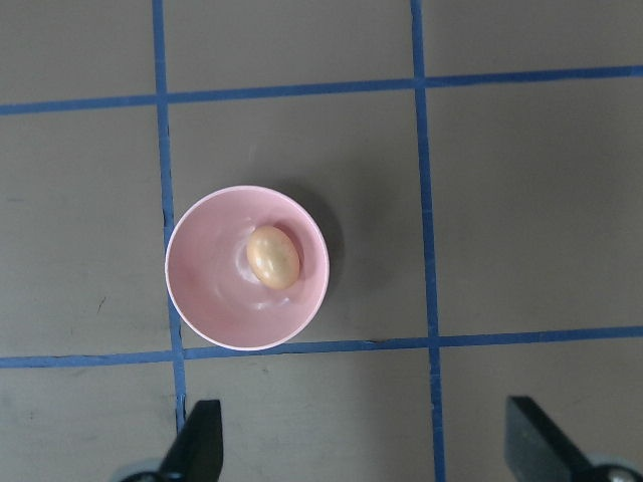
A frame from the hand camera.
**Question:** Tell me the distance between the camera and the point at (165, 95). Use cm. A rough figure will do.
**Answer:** 43 centimetres

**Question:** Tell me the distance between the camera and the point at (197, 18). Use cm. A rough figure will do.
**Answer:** 43 centimetres

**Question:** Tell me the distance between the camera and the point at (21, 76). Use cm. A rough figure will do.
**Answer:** 44 centimetres

